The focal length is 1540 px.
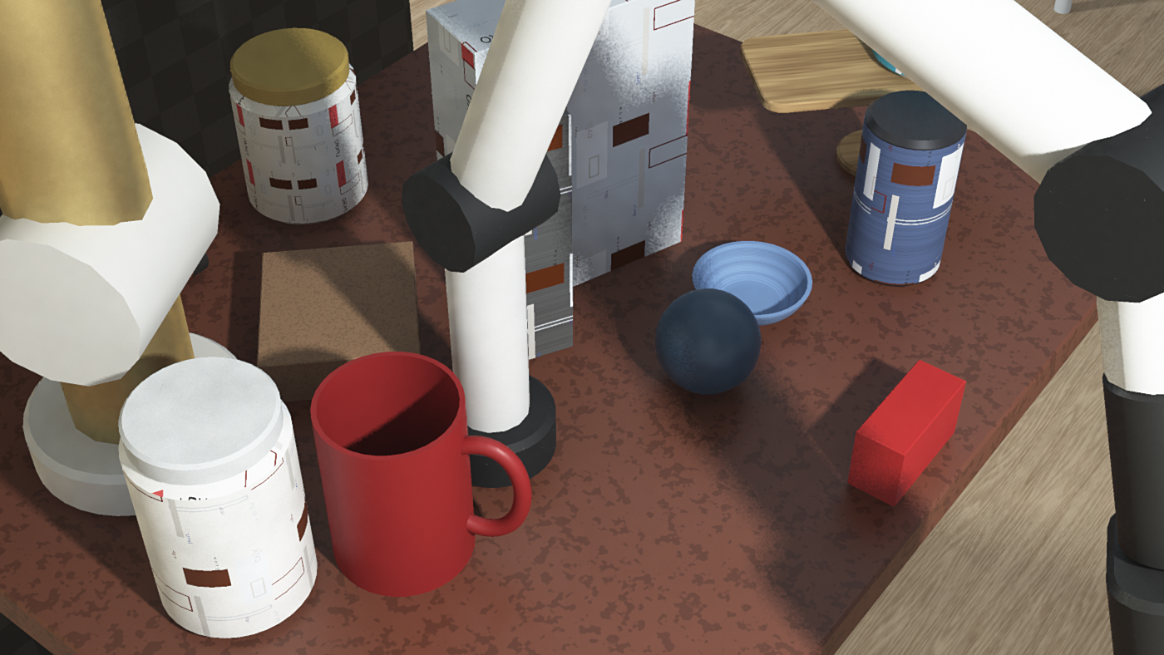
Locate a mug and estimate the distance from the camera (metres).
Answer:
[408,495], 0.806 metres

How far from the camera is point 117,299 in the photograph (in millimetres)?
793

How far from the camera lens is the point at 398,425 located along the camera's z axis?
2.889 feet

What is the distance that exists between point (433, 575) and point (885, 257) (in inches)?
15.30

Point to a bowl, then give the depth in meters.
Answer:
(757,278), 1.058 meters

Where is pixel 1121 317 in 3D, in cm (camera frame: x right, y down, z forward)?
(19.4, -0.4, 55.2)

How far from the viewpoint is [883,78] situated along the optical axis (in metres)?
1.090

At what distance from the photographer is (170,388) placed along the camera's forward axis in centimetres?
78.8

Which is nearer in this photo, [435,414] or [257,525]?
[257,525]

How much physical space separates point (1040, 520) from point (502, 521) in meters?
1.138

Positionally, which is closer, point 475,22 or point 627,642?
point 627,642

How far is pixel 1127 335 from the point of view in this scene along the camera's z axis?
554 millimetres

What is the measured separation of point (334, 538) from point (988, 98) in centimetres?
46.6

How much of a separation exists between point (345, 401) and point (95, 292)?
5.75 inches

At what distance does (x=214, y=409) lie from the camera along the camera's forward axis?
776 millimetres

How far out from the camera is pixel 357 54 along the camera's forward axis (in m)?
1.527

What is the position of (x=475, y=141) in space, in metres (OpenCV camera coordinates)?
(-0.052, -0.091, 0.755)

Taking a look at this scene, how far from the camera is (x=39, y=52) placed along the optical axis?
28.71 inches

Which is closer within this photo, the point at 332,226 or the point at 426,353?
the point at 426,353
